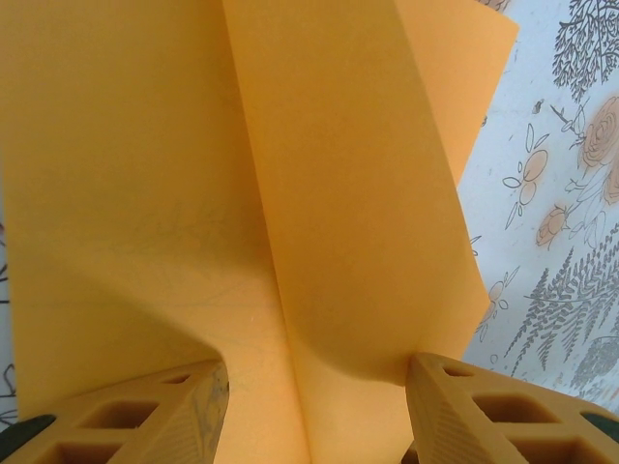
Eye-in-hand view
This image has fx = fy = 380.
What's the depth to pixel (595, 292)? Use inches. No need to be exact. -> 9 inches
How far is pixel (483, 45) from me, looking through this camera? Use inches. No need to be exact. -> 4 inches
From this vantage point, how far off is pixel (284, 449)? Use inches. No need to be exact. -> 5 inches
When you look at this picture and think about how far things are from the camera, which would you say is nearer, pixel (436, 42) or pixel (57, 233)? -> pixel (57, 233)
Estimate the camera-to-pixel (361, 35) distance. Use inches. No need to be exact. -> 3 inches
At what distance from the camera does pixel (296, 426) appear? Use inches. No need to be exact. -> 5 inches
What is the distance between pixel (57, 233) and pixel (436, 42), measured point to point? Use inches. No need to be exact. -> 3 inches
